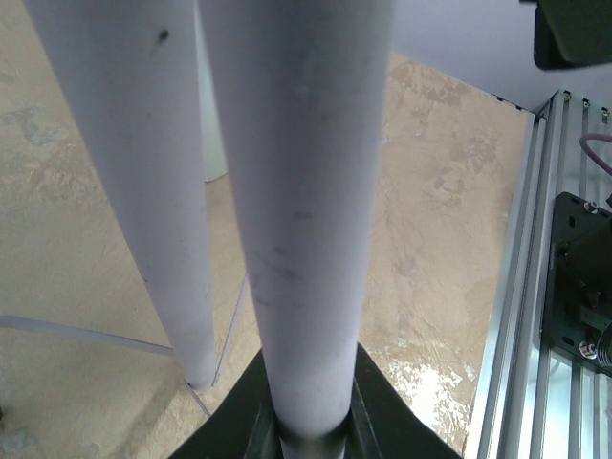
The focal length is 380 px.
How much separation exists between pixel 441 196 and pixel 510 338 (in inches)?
6.04

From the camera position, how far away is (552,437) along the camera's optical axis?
0.29 m

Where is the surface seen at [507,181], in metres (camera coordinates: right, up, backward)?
(0.233, 0.058, -0.432)

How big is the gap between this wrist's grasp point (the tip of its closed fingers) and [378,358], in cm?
21.6

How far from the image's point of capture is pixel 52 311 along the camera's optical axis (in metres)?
0.27

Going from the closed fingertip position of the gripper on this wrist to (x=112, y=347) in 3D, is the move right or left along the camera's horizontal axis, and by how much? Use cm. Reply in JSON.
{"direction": "left", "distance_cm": 13.8}

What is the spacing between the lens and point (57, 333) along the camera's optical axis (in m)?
0.26

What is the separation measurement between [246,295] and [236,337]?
34mm

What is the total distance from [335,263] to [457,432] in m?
0.29

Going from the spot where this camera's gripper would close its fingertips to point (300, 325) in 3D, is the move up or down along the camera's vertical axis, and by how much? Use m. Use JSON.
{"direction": "up", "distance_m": 0.021}

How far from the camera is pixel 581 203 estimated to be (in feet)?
1.40

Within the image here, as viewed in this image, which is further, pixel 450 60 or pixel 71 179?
pixel 450 60

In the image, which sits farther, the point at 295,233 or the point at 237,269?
the point at 237,269

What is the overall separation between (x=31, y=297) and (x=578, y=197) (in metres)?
0.55

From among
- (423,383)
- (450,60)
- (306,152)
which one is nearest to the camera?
(306,152)

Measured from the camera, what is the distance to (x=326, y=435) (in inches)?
2.73

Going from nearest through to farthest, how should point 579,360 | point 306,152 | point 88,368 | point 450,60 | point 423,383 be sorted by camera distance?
1. point 306,152
2. point 88,368
3. point 423,383
4. point 579,360
5. point 450,60

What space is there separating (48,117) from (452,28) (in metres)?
0.53

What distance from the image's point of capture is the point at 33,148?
332 millimetres

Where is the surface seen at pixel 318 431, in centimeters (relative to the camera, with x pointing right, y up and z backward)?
(0.2, -3.7, -6.8)

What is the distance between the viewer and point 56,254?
28.7cm

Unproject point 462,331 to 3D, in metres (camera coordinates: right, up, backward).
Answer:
(0.133, -0.087, -0.320)

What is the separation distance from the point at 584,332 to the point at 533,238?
0.10 meters

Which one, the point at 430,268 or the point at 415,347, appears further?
the point at 430,268

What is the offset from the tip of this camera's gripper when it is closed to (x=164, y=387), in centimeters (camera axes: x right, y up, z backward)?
(-9.9, -7.4, -15.9)

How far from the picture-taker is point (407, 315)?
0.32 m

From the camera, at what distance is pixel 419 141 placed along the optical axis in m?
0.44
